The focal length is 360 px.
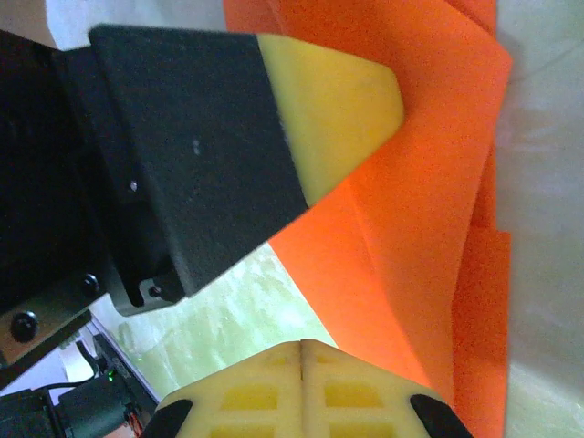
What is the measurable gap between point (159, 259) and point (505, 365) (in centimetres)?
9.4

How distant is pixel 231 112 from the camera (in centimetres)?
6.6

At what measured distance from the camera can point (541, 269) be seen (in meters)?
0.081

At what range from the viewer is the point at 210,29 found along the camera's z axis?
148mm

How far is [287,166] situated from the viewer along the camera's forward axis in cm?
7.2

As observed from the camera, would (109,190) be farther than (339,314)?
No

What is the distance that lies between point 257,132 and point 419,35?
51 mm

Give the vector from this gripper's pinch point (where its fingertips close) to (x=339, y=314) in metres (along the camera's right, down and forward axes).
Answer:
(0.015, -0.001, 0.040)

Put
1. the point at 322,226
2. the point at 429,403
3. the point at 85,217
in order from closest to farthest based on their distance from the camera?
the point at 429,403
the point at 85,217
the point at 322,226

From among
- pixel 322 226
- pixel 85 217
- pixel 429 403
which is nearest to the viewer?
pixel 429 403

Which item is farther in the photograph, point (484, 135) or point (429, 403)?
point (484, 135)

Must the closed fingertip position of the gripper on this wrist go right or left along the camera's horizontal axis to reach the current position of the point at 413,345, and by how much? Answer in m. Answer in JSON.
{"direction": "right", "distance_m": 0.036}

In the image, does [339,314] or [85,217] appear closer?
[85,217]

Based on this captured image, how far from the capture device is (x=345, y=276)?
126 millimetres

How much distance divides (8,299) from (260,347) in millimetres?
127

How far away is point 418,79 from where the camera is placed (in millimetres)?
91

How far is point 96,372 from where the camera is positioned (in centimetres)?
44.7

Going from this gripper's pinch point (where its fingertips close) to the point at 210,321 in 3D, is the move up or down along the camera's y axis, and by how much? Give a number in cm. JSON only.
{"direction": "down", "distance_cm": 2.6}

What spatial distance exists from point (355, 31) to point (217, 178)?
65mm

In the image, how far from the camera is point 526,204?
80 millimetres

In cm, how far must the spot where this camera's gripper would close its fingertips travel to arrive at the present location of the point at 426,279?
4.2

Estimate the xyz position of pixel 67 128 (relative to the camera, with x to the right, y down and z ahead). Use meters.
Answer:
(-0.052, -0.021, 0.080)

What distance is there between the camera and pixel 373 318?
4.77 inches

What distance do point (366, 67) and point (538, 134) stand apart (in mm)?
40

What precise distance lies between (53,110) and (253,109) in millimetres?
47

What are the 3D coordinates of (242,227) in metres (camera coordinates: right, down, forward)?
(-0.010, 0.002, 0.069)

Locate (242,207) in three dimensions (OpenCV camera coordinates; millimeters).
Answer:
(-10, -2, 69)
